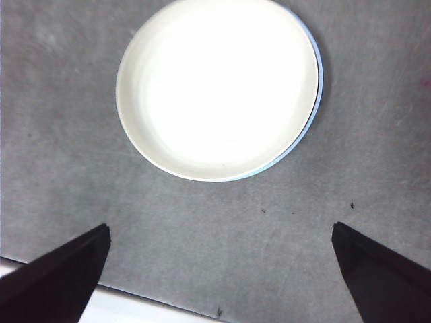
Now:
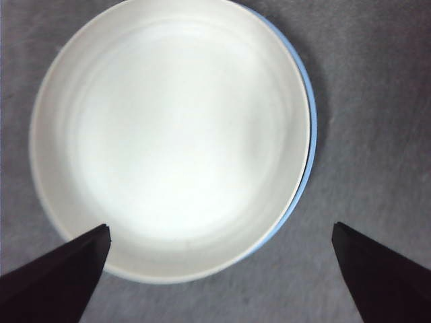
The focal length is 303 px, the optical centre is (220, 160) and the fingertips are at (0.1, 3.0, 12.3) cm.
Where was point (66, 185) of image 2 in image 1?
[135, 119]
